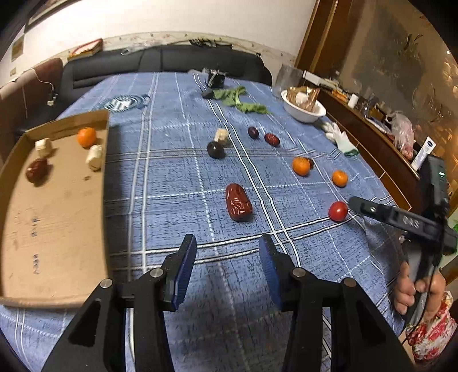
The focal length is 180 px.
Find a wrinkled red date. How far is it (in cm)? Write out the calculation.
Location: (238, 202)
Opposite edges: (226, 206), (249, 199)
Apparent size = √((249 − 226)² + (206 − 199)²) = 24 px
Actual size ≈ 2.6 cm
Depth = focal length × actual size ÷ apparent size = 180 × 2.6 ÷ 24 = 19.5 cm
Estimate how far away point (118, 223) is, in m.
0.156
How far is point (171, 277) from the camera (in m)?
0.075
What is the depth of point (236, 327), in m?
0.116
